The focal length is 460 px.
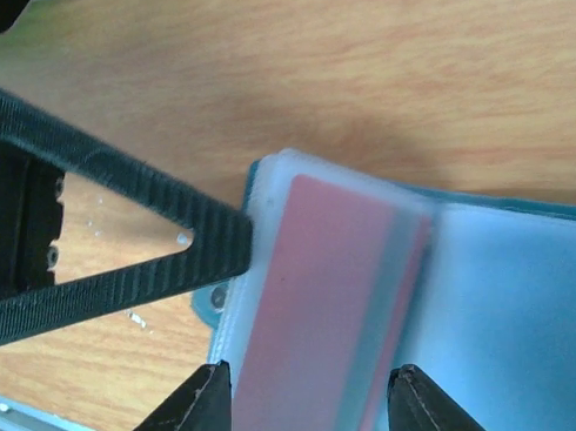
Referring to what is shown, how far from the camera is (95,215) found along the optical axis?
0.242 metres

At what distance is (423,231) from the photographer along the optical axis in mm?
143

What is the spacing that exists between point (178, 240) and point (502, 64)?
0.488 feet

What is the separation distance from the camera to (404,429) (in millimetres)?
81

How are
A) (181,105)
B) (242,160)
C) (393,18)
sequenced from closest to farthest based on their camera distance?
(393,18) < (242,160) < (181,105)

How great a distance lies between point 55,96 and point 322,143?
0.177m

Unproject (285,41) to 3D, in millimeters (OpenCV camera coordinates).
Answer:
(-1, -73, 197)

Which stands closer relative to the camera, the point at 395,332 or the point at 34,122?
the point at 34,122

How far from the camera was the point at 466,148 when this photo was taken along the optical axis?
15.4 centimetres

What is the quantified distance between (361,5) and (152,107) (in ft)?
0.366

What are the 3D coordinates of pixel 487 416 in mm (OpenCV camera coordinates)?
(55, 55, 123)

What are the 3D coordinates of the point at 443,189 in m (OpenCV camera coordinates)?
(0.053, -0.009, 0.156)

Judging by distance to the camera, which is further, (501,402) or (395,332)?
(395,332)

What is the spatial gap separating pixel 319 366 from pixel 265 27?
0.146 metres

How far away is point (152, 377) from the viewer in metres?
0.209

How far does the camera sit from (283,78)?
7.66 inches

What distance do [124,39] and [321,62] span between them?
4.76 inches

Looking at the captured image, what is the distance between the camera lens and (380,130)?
0.170m

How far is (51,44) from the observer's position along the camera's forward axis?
28.0 cm

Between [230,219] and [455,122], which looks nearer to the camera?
[230,219]

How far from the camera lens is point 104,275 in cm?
10.8

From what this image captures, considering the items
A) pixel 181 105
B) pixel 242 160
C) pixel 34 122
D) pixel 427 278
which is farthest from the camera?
pixel 181 105
